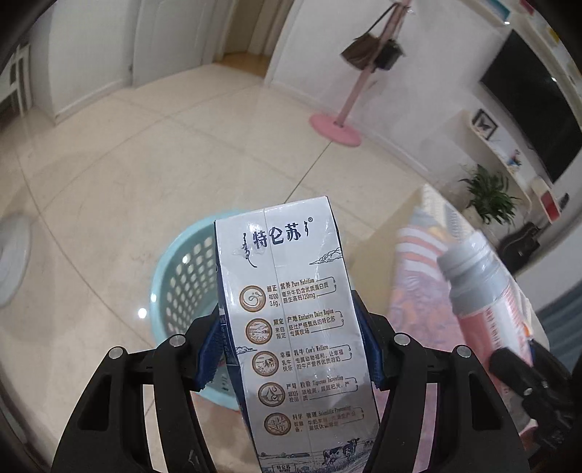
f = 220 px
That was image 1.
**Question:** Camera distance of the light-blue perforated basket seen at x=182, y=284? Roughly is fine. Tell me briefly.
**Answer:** I'd say 12 inches.

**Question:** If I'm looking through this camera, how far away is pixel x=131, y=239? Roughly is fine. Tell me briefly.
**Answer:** Somewhere near 22 inches.

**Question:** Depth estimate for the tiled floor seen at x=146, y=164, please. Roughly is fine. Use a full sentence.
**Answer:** The camera is 28 inches from the tiled floor seen at x=146, y=164.

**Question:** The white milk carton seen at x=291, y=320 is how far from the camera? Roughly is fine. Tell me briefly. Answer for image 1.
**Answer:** About 3 inches from the camera.

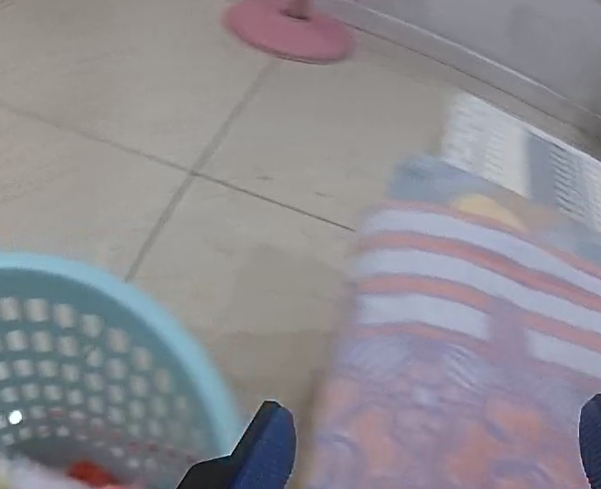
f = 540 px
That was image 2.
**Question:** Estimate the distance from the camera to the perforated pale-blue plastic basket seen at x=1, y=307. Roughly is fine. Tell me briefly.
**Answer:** Estimated at 12 inches.

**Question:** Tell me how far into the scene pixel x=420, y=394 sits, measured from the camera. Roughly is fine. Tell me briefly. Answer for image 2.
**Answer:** The depth is 9 inches.

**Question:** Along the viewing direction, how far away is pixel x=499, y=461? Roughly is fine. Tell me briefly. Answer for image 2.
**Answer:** Pixel x=499, y=461 sits about 8 inches away.

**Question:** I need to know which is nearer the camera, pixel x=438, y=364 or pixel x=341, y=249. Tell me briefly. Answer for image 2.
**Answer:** The nearer one is pixel x=438, y=364.

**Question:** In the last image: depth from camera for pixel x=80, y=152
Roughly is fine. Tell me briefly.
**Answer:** It's about 35 inches away.

